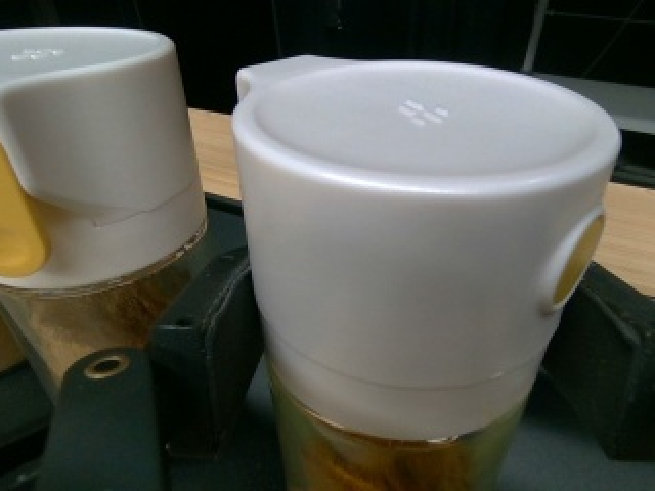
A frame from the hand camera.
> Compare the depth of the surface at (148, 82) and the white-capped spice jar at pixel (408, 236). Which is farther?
The surface at (148, 82).
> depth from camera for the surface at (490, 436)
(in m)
0.070 m.
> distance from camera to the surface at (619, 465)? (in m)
0.132 m.
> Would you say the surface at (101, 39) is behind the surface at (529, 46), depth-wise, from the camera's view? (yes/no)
No.
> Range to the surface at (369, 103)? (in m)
0.064 m.
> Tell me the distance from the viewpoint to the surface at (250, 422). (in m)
0.152 m.
